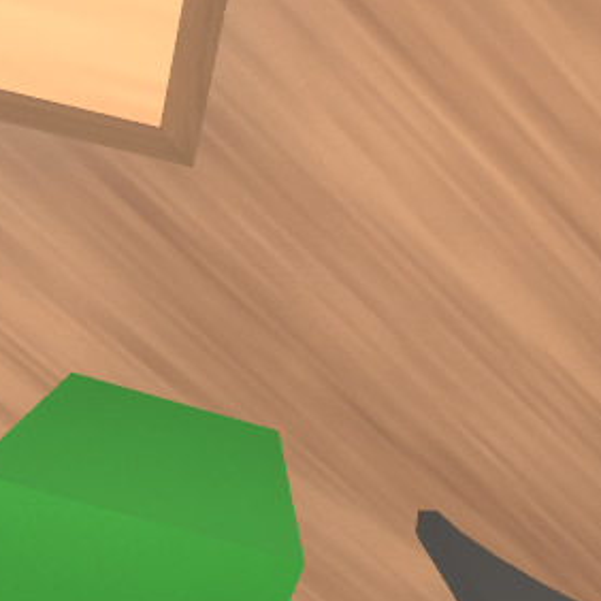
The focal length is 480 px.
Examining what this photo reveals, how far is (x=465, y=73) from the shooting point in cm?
8.1

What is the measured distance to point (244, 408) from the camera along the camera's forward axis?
0.084 metres

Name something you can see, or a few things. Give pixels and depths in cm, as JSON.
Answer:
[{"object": "block", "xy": [126, 546], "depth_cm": 4.9}]

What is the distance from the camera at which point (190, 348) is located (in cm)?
8.1

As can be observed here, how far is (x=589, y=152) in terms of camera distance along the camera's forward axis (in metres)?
0.085

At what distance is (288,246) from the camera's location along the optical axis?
81 mm
